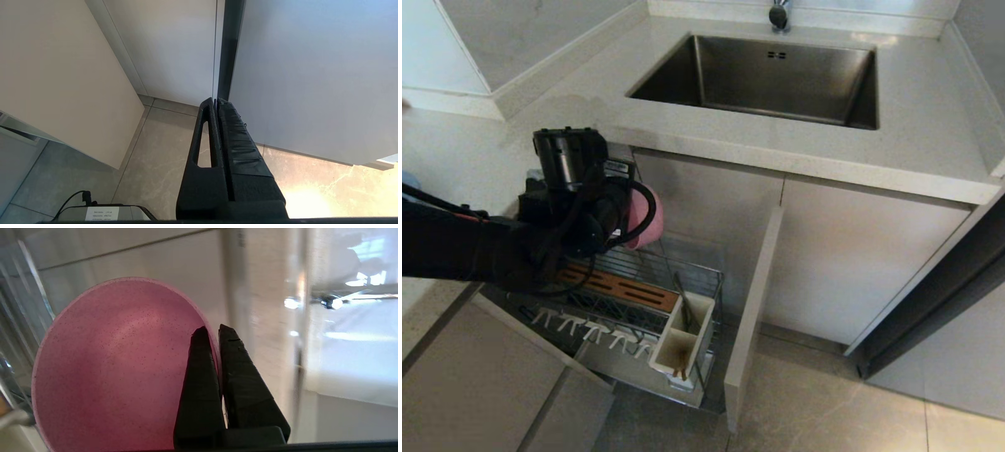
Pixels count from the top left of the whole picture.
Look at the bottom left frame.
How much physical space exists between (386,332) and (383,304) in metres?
0.092

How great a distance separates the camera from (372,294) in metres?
0.611

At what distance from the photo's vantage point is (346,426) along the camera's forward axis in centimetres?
64.8

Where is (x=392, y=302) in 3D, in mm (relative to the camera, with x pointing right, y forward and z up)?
(578, 596, 122)

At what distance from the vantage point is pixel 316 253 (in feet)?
2.104

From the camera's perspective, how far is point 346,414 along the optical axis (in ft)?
2.270

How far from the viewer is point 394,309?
23.64 inches

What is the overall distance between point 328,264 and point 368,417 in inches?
20.46

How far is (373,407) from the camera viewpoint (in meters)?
0.696

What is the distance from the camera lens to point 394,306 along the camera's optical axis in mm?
597

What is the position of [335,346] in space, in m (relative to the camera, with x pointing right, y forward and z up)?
(0.493, 0.721, -0.011)

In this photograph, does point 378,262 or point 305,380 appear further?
point 305,380

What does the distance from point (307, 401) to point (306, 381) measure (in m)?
0.092

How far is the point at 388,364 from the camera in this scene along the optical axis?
66.2 cm

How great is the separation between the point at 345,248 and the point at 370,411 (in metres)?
0.545
